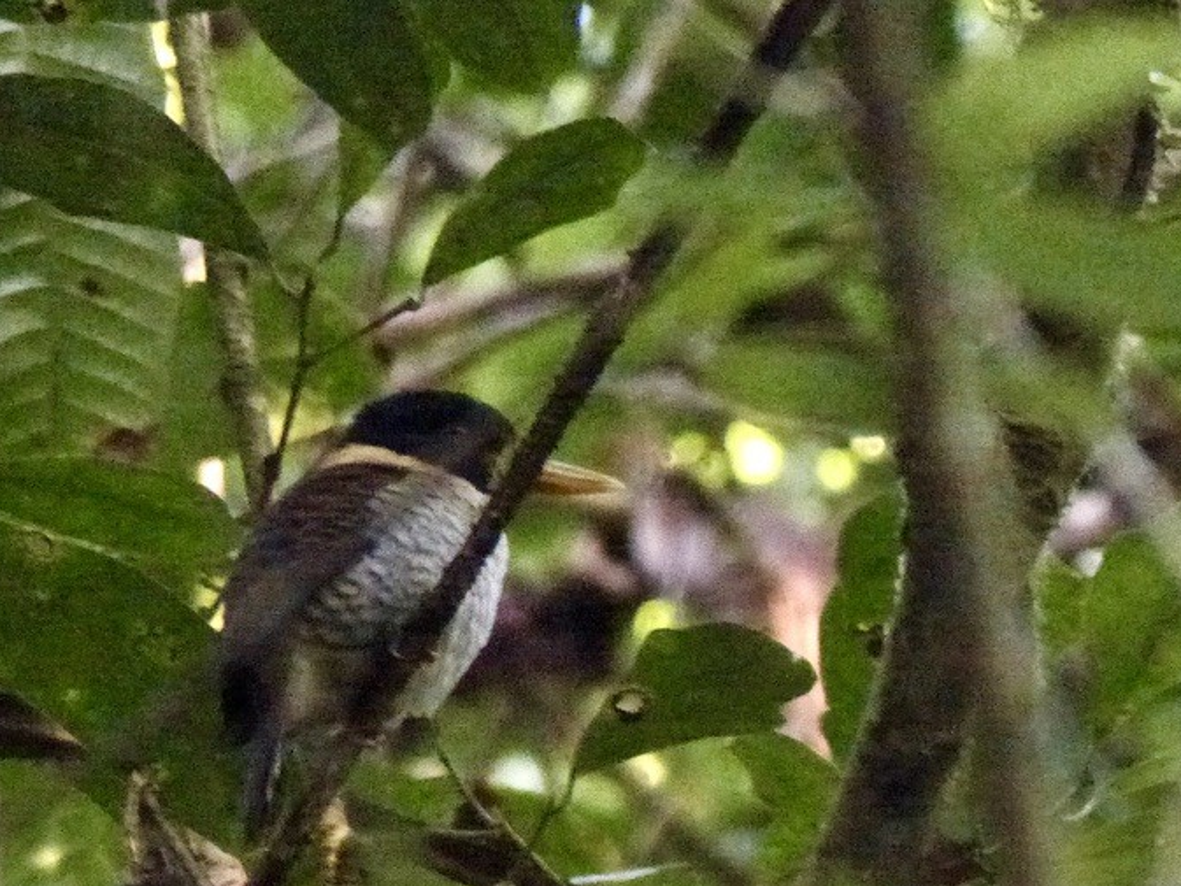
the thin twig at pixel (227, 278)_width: 0.01 metres
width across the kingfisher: 0.09 metres
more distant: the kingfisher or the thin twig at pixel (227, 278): the kingfisher
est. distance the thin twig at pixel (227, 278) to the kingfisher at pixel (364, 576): 0.21 metres
